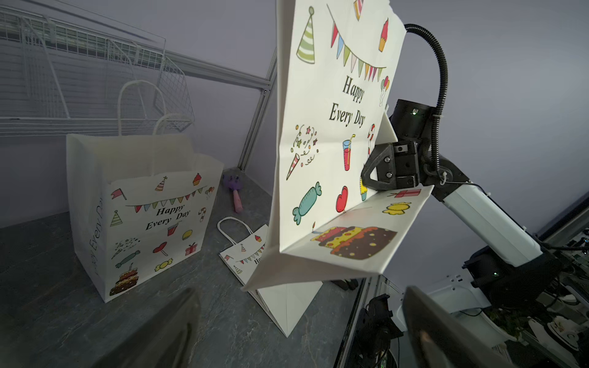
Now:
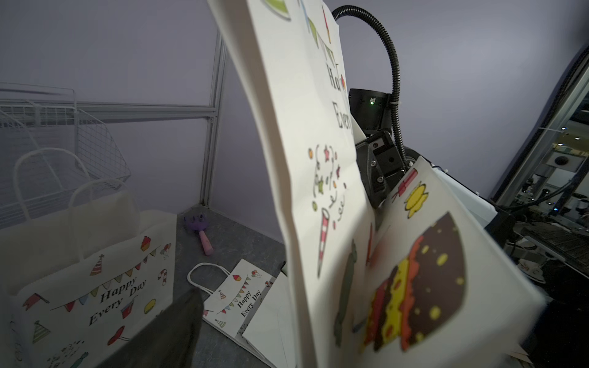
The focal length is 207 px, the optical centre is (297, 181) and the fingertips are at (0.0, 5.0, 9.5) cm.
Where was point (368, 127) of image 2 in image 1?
[409, 134]
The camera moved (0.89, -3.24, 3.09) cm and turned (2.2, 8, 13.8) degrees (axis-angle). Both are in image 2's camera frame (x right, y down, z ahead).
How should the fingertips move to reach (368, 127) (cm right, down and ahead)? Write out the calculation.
In image 1: (409, 134)
Lens distortion: small
Without the rotation = (409, 134) rotated by (-2.2, -8, -13.8) degrees = (361, 124)
Disparity in x = 361 - 368 = -7 px, too small to triangulate
Estimated depth ≈ 28.8 cm
Right of the camera ≈ 10.0 cm
Down from the camera ≈ -7.0 cm
From the fingertips = (right, down, depth) - fingertips = (10.0, -7.0, 28.8) - (0.0, 5.0, 9.5) = (10.0, -12.0, 19.3) cm
Would closing now pinch that exact spot? no
